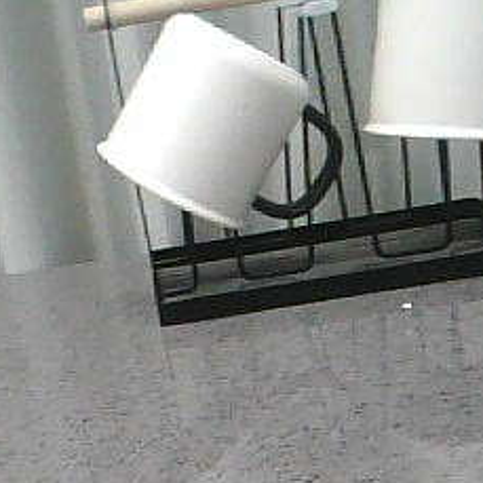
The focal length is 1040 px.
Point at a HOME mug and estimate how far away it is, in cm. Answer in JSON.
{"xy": [211, 112], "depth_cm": 53.5}
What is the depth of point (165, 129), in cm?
54.1
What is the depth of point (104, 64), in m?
0.742
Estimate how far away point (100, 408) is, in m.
0.507
